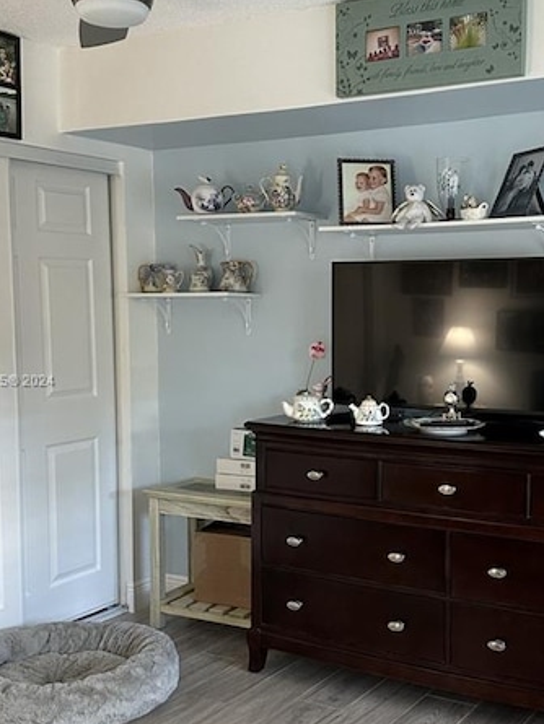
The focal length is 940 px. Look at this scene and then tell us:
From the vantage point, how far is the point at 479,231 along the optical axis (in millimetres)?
3607

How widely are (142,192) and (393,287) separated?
1.46 meters

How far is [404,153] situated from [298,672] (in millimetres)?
2100

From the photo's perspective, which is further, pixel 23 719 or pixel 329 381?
pixel 329 381

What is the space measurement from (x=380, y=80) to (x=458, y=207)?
2.07ft

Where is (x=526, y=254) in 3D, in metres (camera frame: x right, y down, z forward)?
(0.97, -0.41, 3.52)

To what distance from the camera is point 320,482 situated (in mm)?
3490

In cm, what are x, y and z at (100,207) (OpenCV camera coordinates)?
(-77, -70, 440)

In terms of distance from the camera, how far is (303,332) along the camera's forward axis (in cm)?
415

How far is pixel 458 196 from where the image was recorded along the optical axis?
3639 mm

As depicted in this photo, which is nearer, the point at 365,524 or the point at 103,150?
the point at 365,524

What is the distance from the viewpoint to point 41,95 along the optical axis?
4021mm

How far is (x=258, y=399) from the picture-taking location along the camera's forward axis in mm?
4305

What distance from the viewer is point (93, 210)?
14.4ft

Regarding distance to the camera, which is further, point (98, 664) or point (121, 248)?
point (121, 248)

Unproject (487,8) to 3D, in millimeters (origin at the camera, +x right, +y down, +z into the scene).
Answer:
(680, -1111, 2943)

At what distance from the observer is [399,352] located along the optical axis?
363 centimetres

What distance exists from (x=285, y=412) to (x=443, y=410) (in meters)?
0.77

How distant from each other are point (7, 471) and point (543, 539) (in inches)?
85.5

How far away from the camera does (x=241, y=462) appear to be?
4.12 m

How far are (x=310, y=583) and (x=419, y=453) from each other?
2.27 feet
